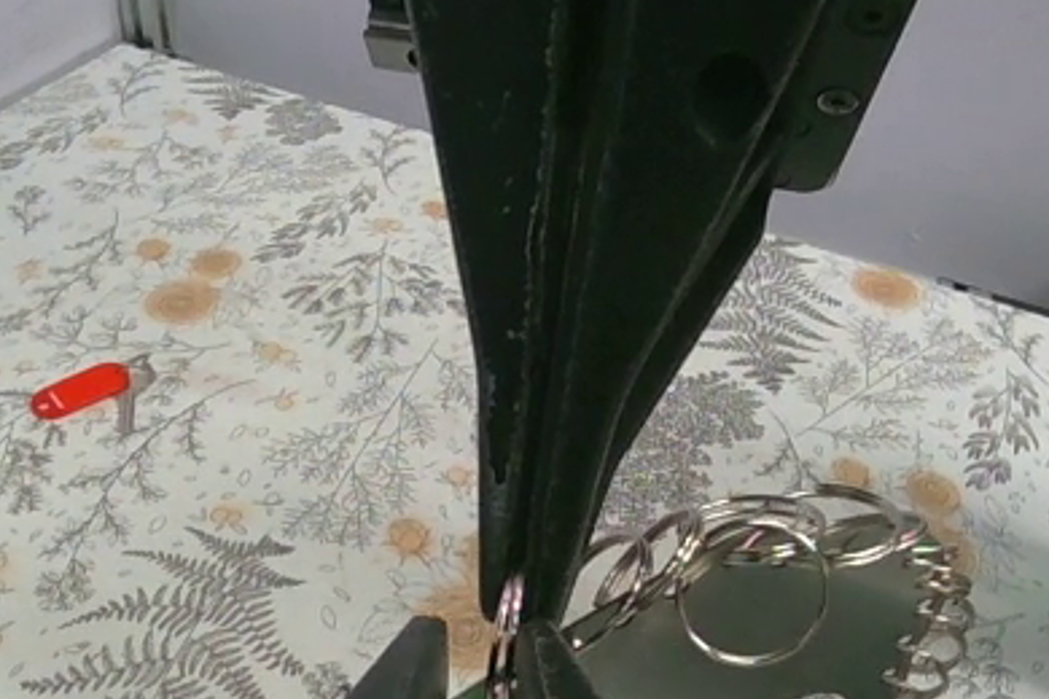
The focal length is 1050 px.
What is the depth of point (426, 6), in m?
0.11
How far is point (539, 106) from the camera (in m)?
0.11
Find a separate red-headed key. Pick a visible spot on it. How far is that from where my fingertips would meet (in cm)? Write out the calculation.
Where the fingertips would meet: at (474, 636), depth ≈ 14.9 cm
Separate red-headed key: at (103, 383), depth ≈ 51.3 cm
Ahead = object depth - fingertip depth = 51.3 - 14.9 = 36.4 cm
Right of the fingertips ≈ -19.2 cm
Down from the fingertips ≈ -7.9 cm
Distance = sqrt(ahead^2 + right^2 + down^2) = sqrt(36.4^2 + (-19.2)^2 + (-7.9)^2) = 41.9 cm
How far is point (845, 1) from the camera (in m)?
0.13
